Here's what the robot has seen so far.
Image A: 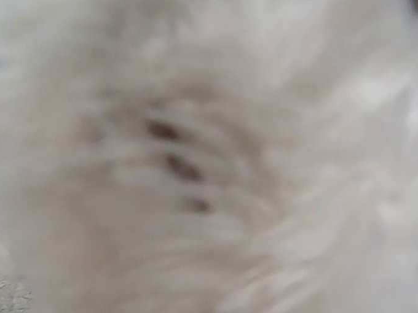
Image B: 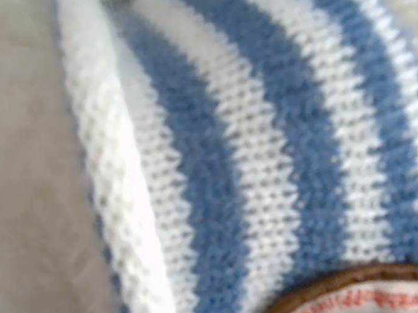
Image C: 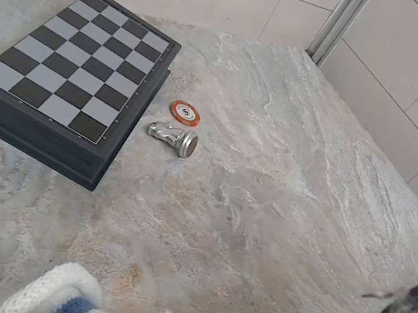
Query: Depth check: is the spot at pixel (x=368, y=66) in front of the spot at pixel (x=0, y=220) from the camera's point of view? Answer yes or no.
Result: no
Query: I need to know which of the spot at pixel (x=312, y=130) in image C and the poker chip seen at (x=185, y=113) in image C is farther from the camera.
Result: the spot at pixel (x=312, y=130) in image C
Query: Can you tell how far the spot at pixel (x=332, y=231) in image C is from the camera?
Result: 518 mm
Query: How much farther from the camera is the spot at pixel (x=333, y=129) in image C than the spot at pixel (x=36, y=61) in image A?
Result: 648 mm
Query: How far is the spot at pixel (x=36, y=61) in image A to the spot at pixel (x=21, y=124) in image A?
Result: 8 mm
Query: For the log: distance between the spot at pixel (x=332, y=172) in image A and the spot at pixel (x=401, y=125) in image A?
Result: 10 mm
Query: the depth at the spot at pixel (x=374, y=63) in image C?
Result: 842 mm
